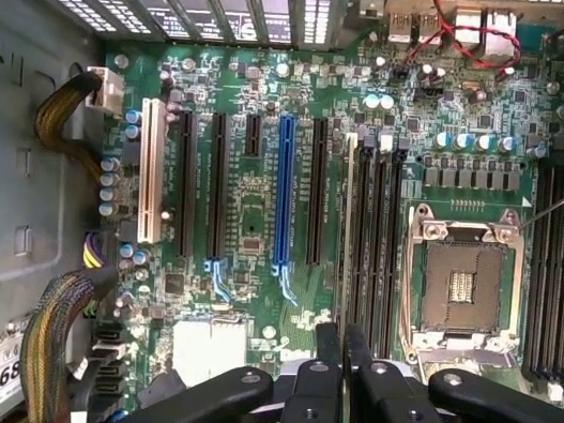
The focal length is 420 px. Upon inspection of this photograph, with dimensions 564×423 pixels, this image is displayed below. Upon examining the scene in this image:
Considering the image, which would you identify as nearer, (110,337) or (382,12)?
(382,12)

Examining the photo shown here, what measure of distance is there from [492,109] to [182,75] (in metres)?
0.194

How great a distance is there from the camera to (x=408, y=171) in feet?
0.851

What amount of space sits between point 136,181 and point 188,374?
0.124 meters

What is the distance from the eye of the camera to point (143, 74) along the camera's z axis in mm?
263

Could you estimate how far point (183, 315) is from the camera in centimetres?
26.8

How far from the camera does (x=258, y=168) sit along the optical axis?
0.263 metres

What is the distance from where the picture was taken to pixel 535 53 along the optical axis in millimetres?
253

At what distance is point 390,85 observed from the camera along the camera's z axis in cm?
25.8

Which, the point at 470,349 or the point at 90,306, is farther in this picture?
the point at 470,349

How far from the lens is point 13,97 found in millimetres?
199

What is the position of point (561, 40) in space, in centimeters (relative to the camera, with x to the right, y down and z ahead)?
(17.0, -10.5, 24.6)

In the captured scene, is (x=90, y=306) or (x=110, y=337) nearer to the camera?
(x=90, y=306)

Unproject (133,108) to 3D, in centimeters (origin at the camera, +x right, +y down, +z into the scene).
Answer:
(-9.1, -6.3, 26.3)

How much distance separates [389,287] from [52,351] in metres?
0.183

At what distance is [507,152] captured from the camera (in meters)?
0.256

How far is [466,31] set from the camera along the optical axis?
0.227 metres

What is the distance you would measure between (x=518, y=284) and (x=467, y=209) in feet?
0.192

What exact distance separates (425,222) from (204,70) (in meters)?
0.165

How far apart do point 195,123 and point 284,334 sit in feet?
0.464

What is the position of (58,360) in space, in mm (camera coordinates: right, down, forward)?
(-100, 67, 192)
